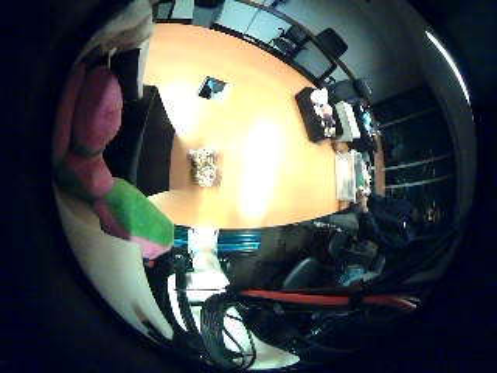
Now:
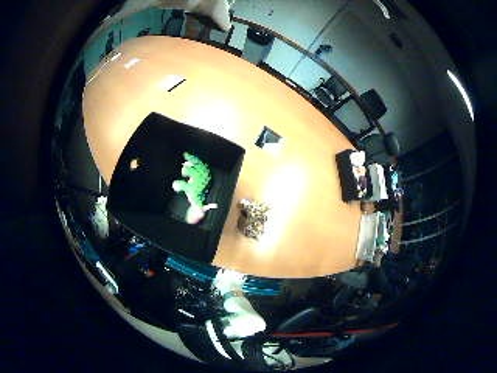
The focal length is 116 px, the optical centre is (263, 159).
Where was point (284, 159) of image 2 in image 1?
[232, 104]
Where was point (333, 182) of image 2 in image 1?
[295, 123]
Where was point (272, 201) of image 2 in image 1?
[226, 147]
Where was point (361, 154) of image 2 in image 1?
[322, 92]
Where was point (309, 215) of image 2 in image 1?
[270, 156]
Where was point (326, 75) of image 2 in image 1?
[285, 24]
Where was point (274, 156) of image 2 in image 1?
[222, 103]
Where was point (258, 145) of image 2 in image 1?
[201, 95]
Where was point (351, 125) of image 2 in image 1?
[319, 73]
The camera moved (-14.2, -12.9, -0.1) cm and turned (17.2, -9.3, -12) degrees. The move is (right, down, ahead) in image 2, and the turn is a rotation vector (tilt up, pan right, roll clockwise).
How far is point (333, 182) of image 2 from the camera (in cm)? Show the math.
In image 1: (295, 123)
Lens distortion: too large to triangulate
Depth ≈ 77.2 cm
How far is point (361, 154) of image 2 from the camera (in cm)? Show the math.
In image 1: (322, 92)
Lens distortion: too large to triangulate
Depth ≈ 77.6 cm
